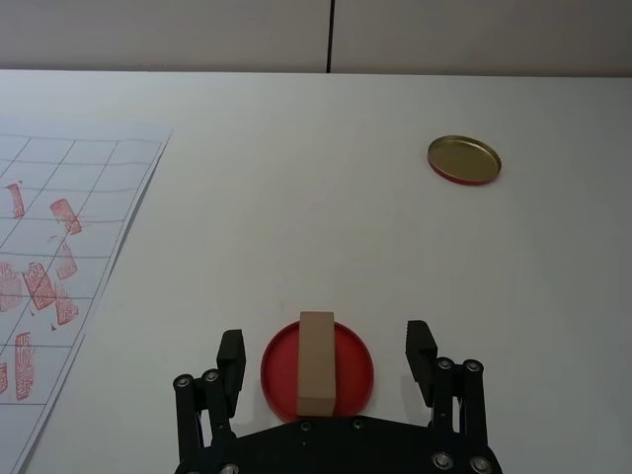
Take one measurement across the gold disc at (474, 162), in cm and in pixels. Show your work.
Actual size ≈ 6.6 cm
Opposite edges: (428, 151), (500, 169)
Size in the image = √((500 - 428)² + (169 - 151)²) = 74 px
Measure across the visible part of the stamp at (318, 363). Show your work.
Actual size ≈ 1.8 cm
Opposite edges: (298, 363), (335, 363)
Size in the image = 335 - 298 = 37 px
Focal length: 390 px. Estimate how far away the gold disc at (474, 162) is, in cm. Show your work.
Distance from the camera = focal length × actual size / size in the image = 390 × 6.6 / 74 = 34.8 cm
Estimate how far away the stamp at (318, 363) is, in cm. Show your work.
Distance from the camera = focal length × actual size / size in the image = 390 × 1.8 / 37 = 19.0 cm
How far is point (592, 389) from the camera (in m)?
0.230
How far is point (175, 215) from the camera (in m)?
0.301
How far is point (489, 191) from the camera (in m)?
0.338
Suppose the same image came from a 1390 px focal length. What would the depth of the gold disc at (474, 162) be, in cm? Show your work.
Distance from the camera = focal length × actual size / size in the image = 1390 × 6.6 / 74 = 124.0 cm
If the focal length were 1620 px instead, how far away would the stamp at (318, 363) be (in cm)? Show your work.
Distance from the camera = focal length × actual size / size in the image = 1620 × 1.8 / 37 = 78.8 cm
